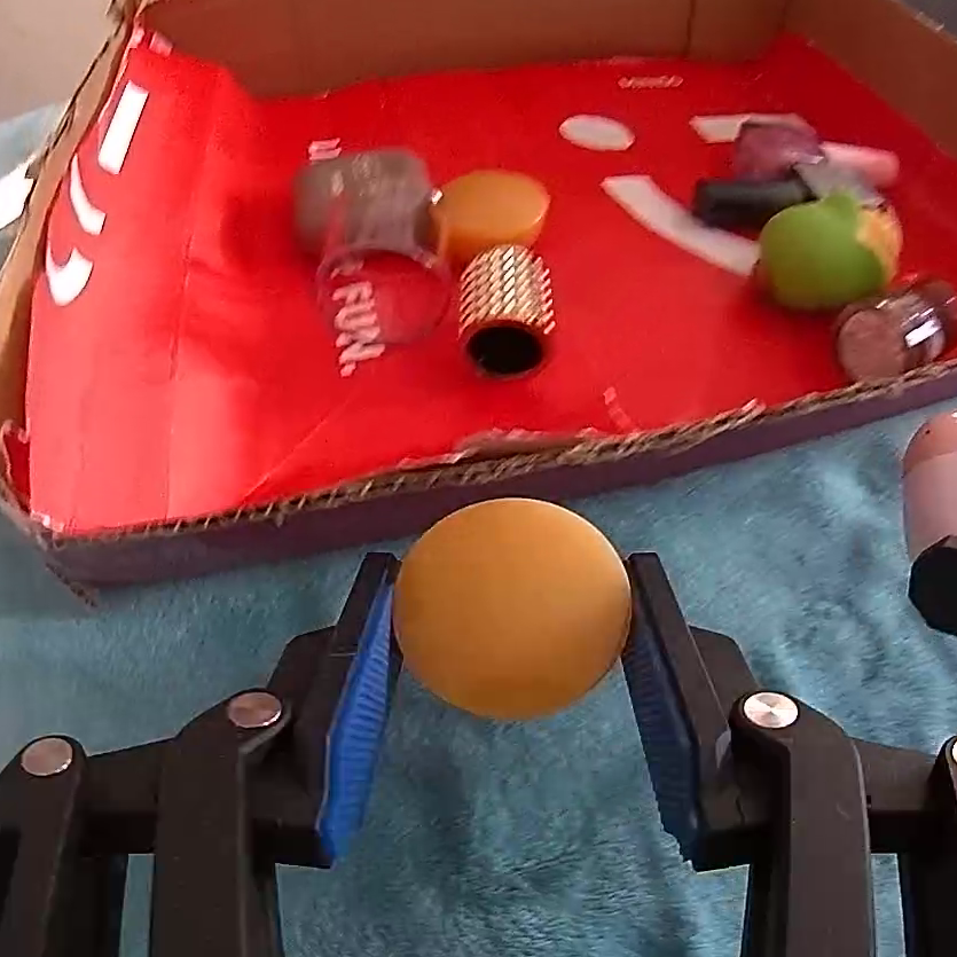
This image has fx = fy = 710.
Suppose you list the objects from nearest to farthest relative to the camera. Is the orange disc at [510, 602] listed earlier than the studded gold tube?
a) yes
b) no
a
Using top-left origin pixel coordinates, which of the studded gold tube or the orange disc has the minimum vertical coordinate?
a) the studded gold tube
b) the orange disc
a
